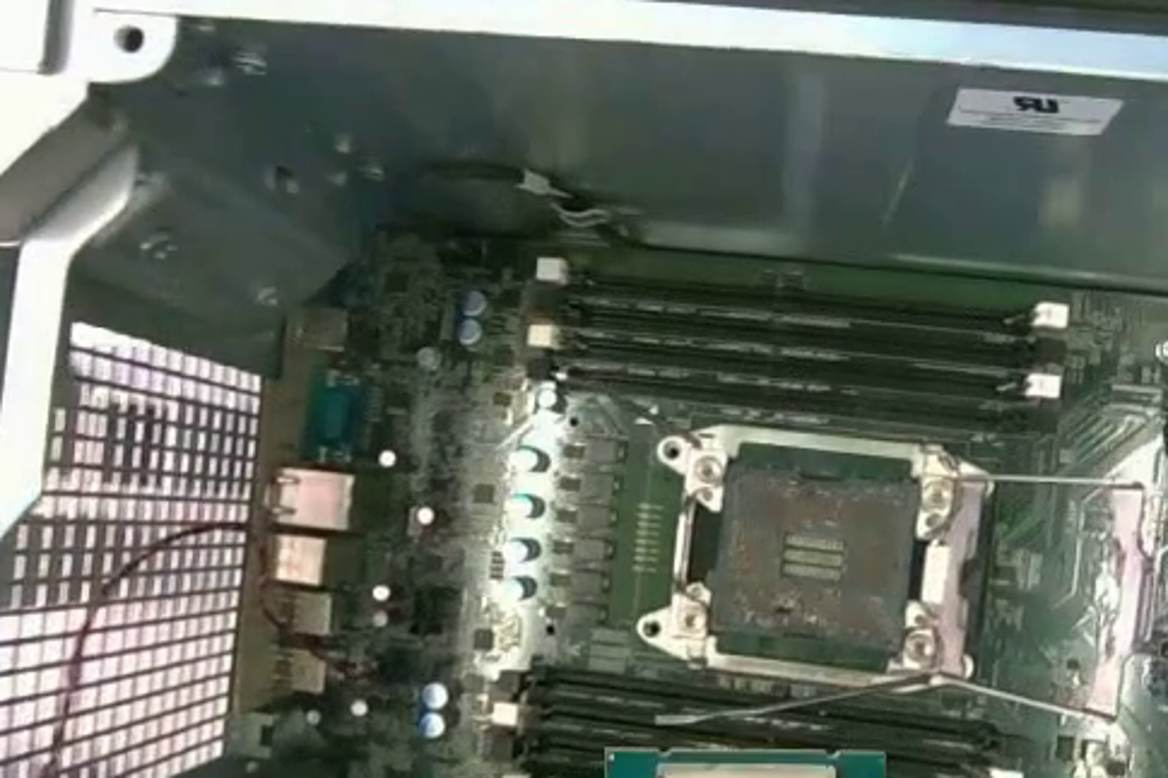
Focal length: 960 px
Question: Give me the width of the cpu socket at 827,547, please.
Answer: Approx. 0.088 m

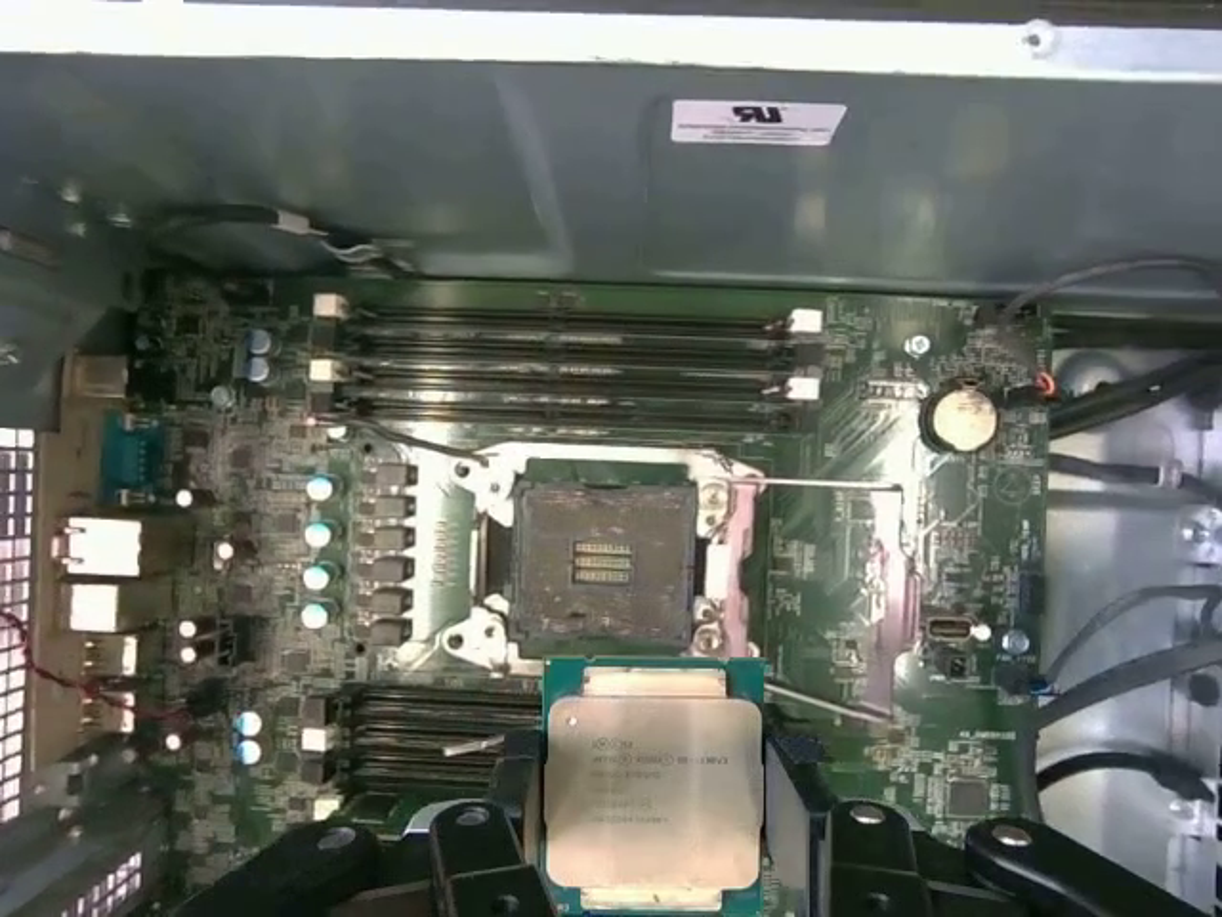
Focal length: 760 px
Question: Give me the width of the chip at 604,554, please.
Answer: Approx. 0.058 m

